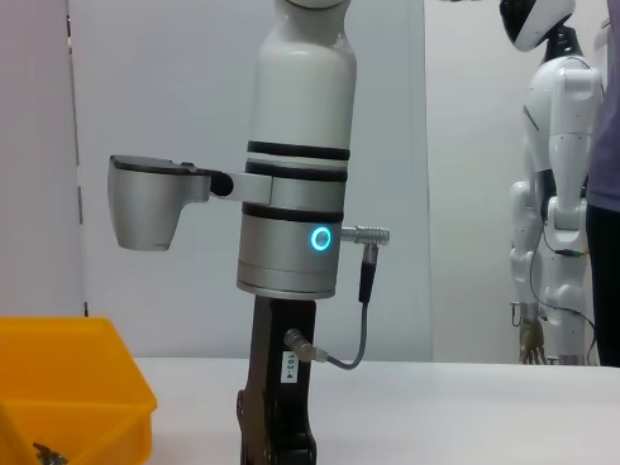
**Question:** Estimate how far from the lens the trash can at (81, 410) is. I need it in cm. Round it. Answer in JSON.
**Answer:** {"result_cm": 54}

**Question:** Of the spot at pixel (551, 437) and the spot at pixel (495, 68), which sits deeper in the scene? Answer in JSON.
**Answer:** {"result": "spot at pixel (495, 68)"}

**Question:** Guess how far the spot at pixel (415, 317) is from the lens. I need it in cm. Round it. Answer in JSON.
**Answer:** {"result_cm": 85}

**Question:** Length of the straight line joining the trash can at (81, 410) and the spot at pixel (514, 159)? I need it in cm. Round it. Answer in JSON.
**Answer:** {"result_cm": 221}

